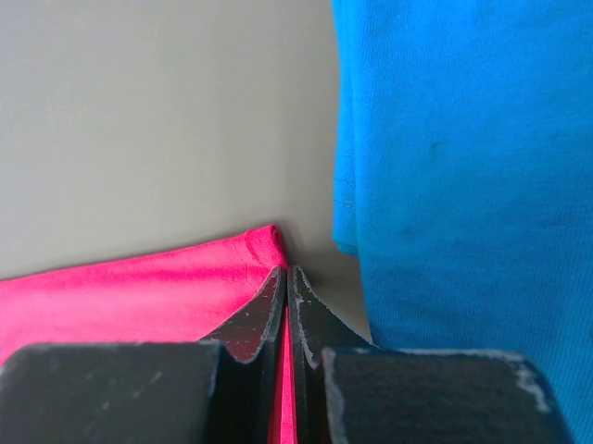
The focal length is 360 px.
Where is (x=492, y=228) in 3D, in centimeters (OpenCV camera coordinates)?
(4.4, 0.1, 8.1)

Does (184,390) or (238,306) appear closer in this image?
(184,390)

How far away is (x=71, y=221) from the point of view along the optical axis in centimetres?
24.7

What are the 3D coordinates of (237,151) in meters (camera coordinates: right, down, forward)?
(-0.026, -0.033, 0.160)

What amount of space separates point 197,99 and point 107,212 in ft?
0.335

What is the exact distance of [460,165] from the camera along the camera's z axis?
0.083 m

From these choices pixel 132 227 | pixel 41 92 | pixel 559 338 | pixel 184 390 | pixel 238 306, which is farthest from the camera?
pixel 41 92

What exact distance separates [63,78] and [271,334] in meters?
0.237

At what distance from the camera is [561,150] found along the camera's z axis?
0.070 meters

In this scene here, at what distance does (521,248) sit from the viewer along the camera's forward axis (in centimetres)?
7.7

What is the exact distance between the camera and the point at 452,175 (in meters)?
0.085

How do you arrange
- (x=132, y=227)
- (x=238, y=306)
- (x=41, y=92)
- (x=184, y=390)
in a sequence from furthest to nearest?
(x=41, y=92)
(x=132, y=227)
(x=238, y=306)
(x=184, y=390)

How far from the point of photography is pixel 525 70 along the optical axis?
0.239 feet

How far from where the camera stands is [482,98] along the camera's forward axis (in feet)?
0.259

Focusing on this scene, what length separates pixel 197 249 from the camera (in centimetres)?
18.0

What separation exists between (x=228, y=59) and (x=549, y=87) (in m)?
0.125

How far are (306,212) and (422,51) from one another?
0.247 ft

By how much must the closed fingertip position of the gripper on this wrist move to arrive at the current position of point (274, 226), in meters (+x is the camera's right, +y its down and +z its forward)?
(-0.005, -0.020, 0.005)

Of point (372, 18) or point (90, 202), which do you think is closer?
point (372, 18)

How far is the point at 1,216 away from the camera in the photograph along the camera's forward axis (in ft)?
1.025

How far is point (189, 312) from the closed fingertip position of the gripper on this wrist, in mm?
74

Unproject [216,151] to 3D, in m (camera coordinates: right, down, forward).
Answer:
(-0.037, -0.034, 0.167)

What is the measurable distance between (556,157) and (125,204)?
206 millimetres

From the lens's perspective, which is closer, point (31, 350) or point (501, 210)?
point (31, 350)

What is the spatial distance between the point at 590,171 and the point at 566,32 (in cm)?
2.7

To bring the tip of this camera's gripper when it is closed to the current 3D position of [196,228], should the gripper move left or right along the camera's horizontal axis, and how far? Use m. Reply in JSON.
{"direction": "left", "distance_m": 0.046}

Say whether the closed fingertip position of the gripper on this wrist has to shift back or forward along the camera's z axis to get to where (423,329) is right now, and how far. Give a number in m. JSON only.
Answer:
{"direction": "back", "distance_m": 0.058}
